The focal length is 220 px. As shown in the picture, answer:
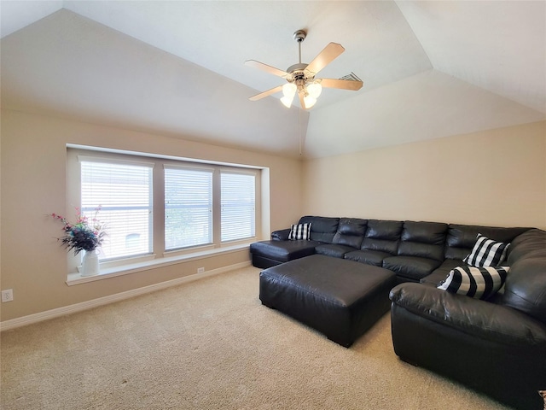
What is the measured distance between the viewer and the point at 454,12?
1.61 m

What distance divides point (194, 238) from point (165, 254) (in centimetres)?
59

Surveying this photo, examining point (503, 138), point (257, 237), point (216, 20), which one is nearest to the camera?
point (216, 20)

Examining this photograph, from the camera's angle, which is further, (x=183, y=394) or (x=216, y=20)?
(x=216, y=20)

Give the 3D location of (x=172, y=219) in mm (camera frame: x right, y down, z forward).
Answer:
(-1745, 245, 3842)

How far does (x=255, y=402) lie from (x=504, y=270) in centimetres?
202

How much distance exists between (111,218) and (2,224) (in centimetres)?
102

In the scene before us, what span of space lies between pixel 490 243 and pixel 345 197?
2.50m

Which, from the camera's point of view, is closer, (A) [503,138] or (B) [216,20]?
(B) [216,20]

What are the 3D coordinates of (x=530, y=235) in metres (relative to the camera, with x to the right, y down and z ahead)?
(2.85, 0.34, 2.45)

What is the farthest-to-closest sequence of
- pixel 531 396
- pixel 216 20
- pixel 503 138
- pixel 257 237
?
pixel 257 237, pixel 503 138, pixel 216 20, pixel 531 396

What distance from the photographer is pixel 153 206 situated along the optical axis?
3.60 metres

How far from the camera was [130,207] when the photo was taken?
11.1 ft

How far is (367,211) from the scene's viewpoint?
4.54 meters

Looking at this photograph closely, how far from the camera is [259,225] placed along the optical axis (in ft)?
17.1

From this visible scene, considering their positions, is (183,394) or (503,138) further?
(503,138)

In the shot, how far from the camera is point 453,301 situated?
61.4 inches

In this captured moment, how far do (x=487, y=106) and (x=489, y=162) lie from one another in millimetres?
817

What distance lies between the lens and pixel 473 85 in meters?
2.79

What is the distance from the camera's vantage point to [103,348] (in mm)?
2004

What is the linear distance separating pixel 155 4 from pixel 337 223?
4217mm

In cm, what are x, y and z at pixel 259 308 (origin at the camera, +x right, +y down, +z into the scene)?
(-16, 128, 272)

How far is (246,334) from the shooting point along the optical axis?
2.21m
